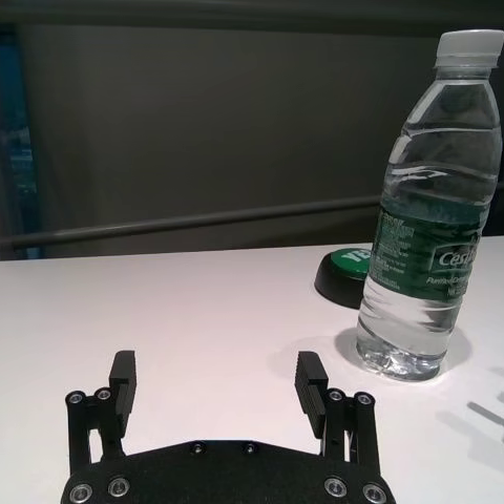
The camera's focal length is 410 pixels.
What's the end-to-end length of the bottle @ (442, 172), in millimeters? 228
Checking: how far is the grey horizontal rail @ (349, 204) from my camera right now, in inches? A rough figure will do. 35
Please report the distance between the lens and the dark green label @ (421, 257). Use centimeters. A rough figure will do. 27
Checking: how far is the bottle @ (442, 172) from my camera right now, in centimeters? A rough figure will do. 24
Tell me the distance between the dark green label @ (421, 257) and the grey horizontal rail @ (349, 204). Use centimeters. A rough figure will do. 65
